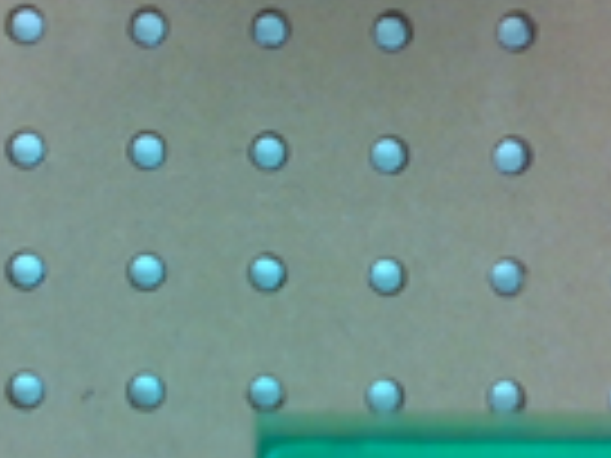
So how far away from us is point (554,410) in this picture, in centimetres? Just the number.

28.0

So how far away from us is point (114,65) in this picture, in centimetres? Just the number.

27.9

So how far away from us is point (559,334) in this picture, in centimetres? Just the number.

28.2

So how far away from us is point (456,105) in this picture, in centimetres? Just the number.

28.2

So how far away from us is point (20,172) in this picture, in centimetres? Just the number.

27.7

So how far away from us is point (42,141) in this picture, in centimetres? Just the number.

27.8

